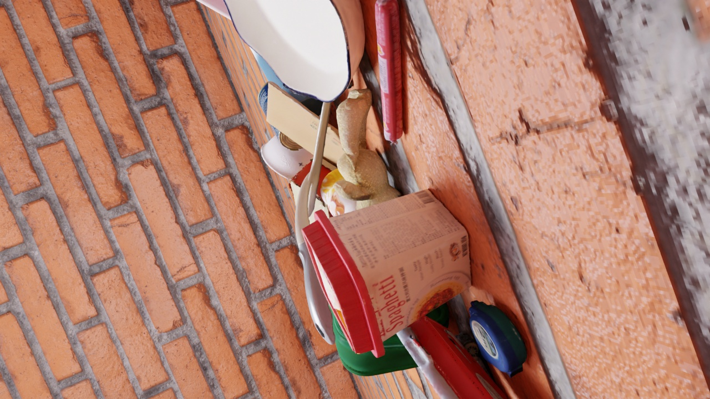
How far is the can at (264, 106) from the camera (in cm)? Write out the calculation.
Edge pixels: (261, 88), (296, 150)
Physical size: about 12.1 cm
Size in pixels = sqrt((296 - 261)^2 + (150 - 88)^2) = 71 px
Focal length: about 510 px
Distance = focal length * physical size / size in pixels = 510 * 12.1 / 71 = 86.9 cm
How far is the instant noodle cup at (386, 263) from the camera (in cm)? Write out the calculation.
Edge pixels: (318, 211), (380, 357)
Physical size: about 14.4 cm
Size in pixels = sqrt((380 - 318)^2 + (357 - 211)^2) = 159 px
Distance = focal length * physical size / size in pixels = 510 * 14.4 / 159 = 46.2 cm
